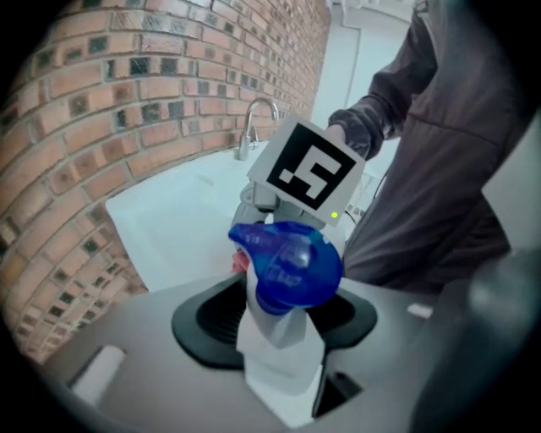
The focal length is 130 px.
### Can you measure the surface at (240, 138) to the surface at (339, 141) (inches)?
19.8 in

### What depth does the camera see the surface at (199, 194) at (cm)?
32.8 cm

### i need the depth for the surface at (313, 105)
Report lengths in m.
1.224 m

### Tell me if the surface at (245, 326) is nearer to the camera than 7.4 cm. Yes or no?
no

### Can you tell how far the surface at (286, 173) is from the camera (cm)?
9.6 cm

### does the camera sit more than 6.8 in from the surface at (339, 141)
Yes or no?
no

